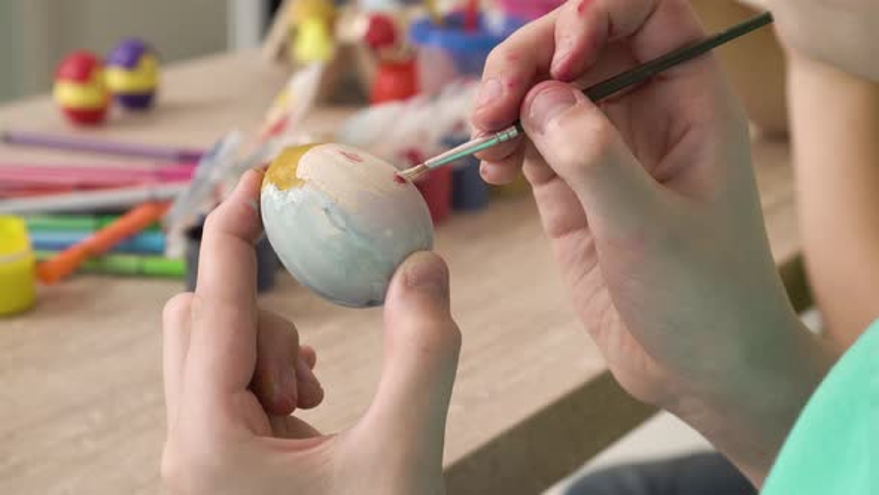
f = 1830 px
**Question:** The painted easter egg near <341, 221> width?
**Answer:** roughly 47 mm

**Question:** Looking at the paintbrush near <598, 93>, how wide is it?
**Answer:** roughly 5 mm

